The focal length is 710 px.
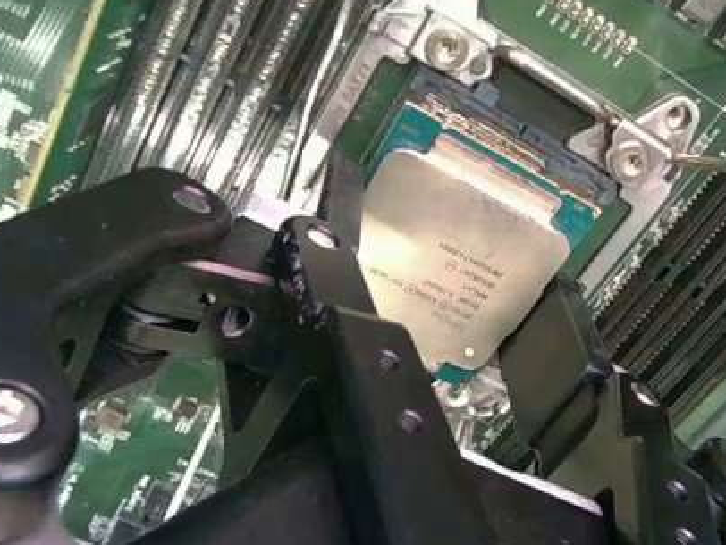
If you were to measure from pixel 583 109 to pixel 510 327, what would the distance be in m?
0.049

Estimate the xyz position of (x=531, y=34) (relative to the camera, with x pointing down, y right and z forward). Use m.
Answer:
(-0.049, 0.035, 0.145)

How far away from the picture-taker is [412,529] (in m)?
0.063

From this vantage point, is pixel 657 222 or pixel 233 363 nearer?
pixel 233 363

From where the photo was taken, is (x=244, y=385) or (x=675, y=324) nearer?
(x=244, y=385)

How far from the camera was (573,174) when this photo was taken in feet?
0.499

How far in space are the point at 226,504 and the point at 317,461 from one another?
0.039ft

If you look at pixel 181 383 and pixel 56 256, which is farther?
pixel 181 383

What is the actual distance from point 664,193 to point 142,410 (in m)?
0.144

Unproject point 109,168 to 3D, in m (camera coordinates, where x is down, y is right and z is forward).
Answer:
(-0.023, -0.056, 0.160)

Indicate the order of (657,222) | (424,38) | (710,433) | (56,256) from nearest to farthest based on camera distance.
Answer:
(56,256) → (424,38) → (657,222) → (710,433)

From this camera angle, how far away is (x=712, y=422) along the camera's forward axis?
0.186 m

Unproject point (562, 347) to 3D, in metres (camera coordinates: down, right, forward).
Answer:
(0.014, 0.038, 0.133)

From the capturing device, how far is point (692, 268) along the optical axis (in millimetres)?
166

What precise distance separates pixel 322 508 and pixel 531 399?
0.243 feet

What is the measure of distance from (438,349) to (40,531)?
0.335 feet

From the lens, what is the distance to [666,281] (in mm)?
166

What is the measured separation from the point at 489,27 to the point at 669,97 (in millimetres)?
42

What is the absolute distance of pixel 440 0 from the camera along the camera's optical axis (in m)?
0.141

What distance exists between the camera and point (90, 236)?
0.290 ft

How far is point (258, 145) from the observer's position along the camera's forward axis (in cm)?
15.7

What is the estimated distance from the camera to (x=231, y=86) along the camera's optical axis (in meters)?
0.151

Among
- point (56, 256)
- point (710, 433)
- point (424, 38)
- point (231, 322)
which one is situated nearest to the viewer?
point (56, 256)
